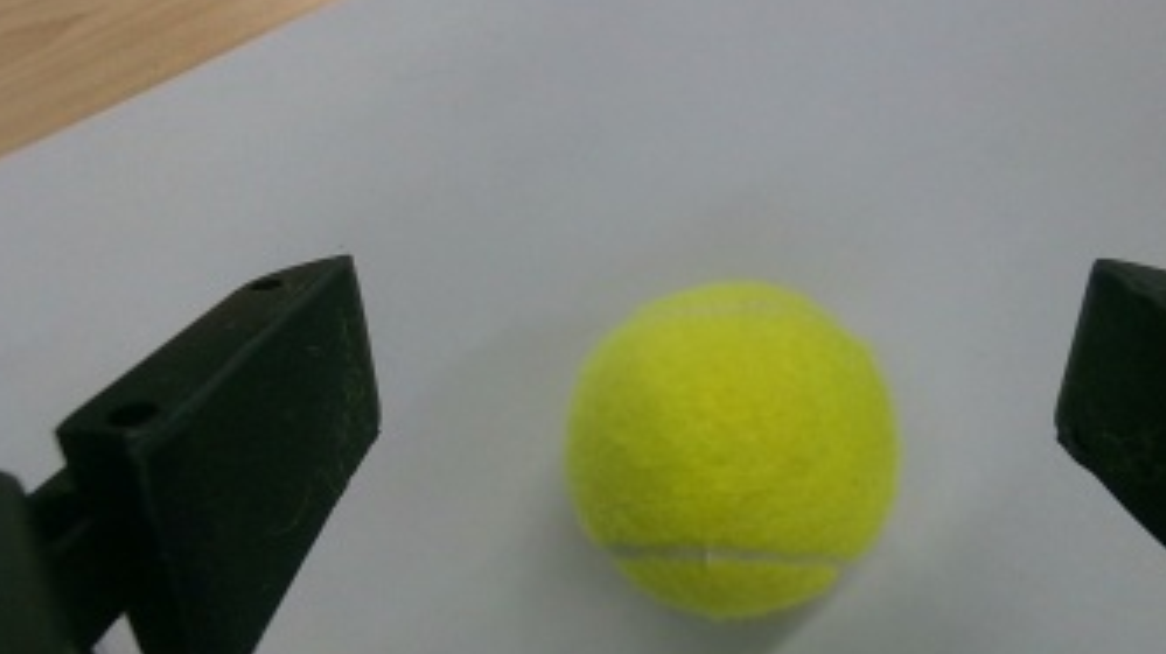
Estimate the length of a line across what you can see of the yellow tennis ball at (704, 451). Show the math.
Real size ~ 6.0 cm
Opposite edges: (568, 451), (894, 451)
Size in pixels = 894 - 568 = 326 px
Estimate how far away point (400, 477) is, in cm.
18.4
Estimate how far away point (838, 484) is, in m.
0.129
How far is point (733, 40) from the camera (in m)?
0.233
